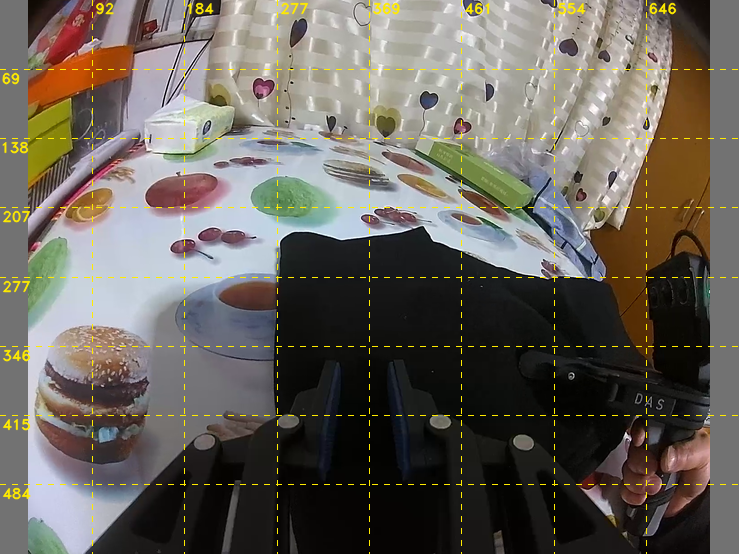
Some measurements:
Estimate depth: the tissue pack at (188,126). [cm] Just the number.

27.4

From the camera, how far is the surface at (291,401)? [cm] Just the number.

11.3

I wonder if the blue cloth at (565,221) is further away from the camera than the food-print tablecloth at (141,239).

Yes

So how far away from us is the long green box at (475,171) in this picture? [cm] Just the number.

47.1

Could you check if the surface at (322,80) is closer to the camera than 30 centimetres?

No

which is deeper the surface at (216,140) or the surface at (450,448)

surface at (216,140)

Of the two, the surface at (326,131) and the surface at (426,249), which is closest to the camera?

surface at (426,249)

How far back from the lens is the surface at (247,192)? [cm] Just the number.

25.5

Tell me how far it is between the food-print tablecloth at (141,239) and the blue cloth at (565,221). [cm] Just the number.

74.6

